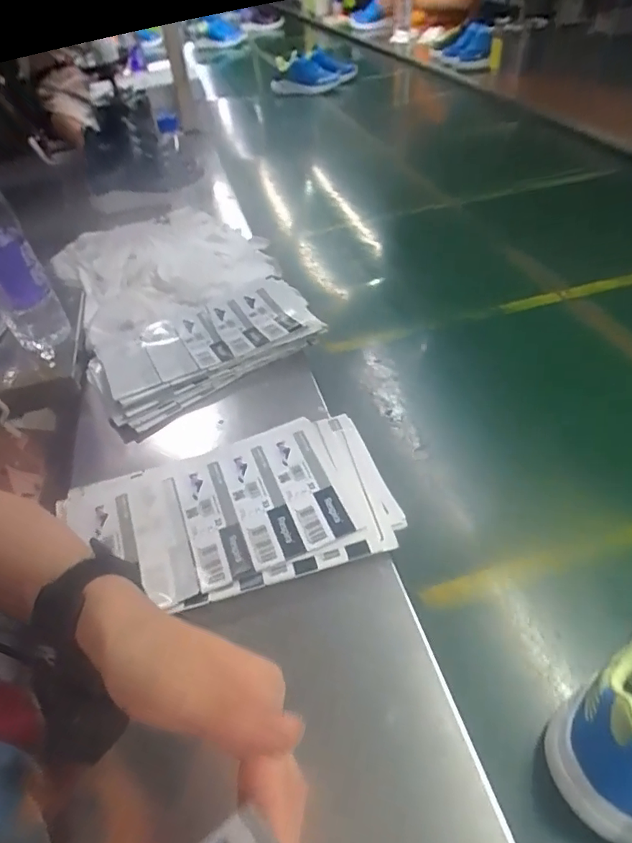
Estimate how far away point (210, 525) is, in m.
0.437
